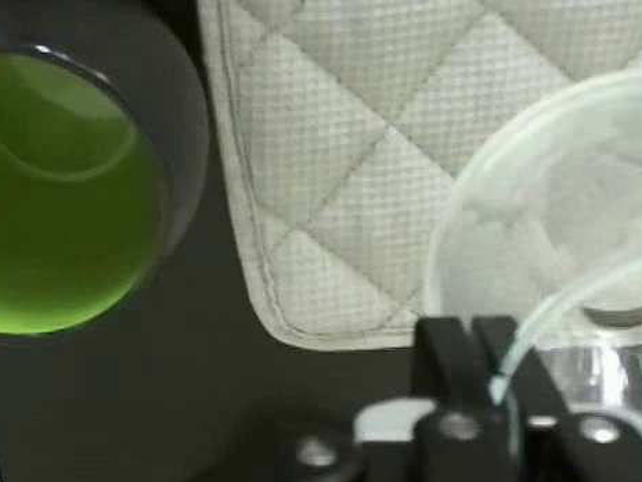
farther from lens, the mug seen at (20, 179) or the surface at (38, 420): The surface at (38, 420).
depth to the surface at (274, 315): 0.407 meters.
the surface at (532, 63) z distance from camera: 0.373 meters.
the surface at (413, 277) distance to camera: 0.405 meters.
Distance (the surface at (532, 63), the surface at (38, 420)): 0.246 meters.
